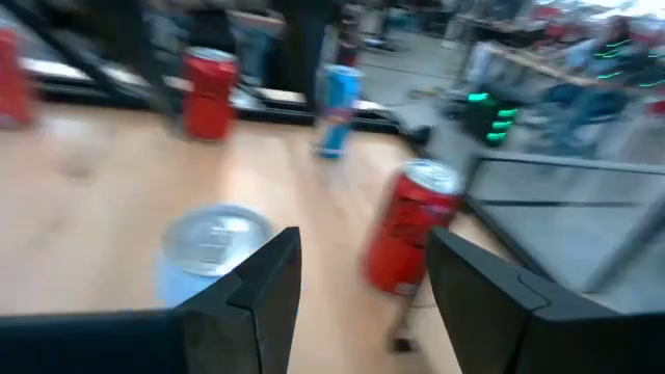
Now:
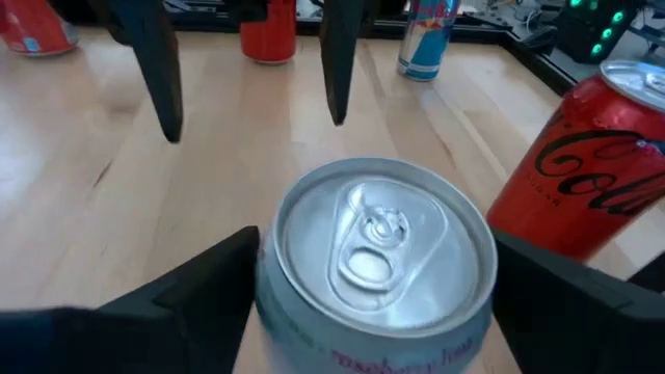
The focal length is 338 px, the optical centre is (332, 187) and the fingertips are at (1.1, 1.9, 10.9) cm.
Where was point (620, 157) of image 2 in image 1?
[413, 214]
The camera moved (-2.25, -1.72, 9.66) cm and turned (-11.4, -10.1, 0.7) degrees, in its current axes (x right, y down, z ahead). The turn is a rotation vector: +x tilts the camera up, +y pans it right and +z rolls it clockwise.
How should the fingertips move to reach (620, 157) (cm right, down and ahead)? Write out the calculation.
Same point in image 1: (413, 214)
Lens distortion: small
Corrected for the turn = (413, 214) rotated by (11.4, 10.1, -0.7) degrees = (480, 144)
Parallax in x = 480 - 620 = -140 px
Pixels from centre = 480 - 332 = 148 px
Depth = (focal length * move right - pixels from centre * move ahead) / parallax = (338 * (-2.25) - 148 * 9.66) / (-140) = (-760.5 - 1429.68) / (-140) = -2190.18 / (-140) = 15.6 cm
Right of the camera ~ 13.5 cm
Down from the camera ~ -1.4 cm
From the fingertips = (right, down, depth) - fingertips = (13.5, -1.4, 15.6) - (1.1, 1.9, 10.9) = (12.4, -3.3, 4.7) cm
Would the fingertips close on that exact spot? no
